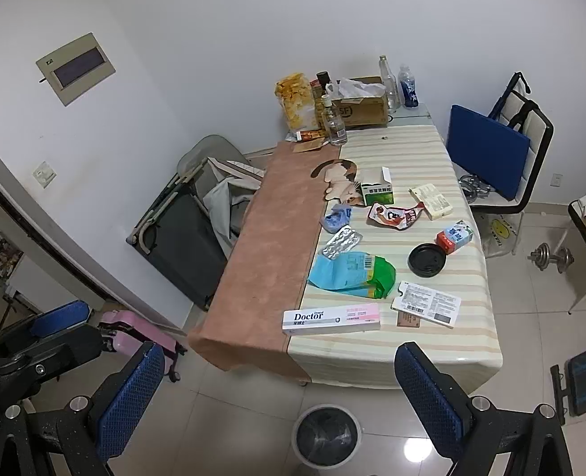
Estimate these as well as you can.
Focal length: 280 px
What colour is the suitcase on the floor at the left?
The suitcase is pink.

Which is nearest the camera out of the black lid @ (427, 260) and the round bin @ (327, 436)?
The black lid.

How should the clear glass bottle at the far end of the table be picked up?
Grip it gently but firmly around its body and keep it upright so it doesn't tip or break.

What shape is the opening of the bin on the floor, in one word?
Round

